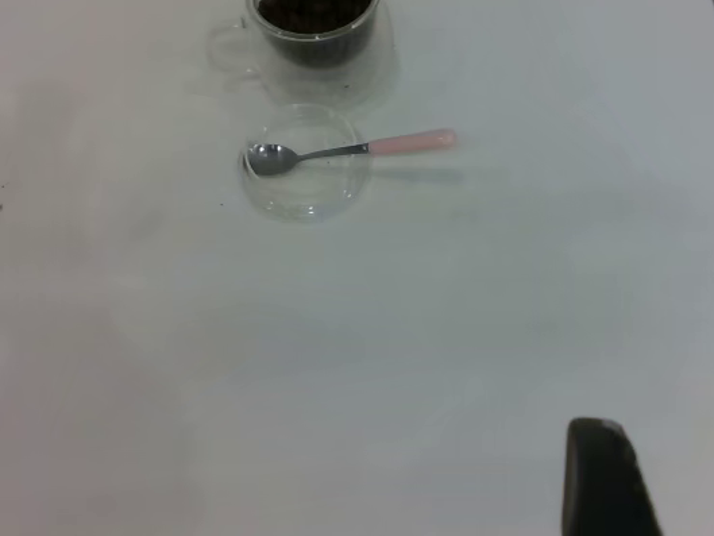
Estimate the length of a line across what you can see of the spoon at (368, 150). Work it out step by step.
Real span ≈ 13.8 cm
Opposite edges: (247, 161), (451, 144)
Span in pixels = √((451 − 247)² + (161 − 144)²) = 205 px
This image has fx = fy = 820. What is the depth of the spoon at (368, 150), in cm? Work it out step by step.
Distance from the camera = focal length × real span / span in pixels = 820 × 13.8 / 205 = 55.2 cm
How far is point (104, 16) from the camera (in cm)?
62.7
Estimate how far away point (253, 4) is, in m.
0.544
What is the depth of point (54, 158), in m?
0.565
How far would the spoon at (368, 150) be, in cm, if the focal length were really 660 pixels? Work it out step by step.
Distance from the camera = focal length × real span / span in pixels = 660 × 13.8 / 205 = 44.4 cm
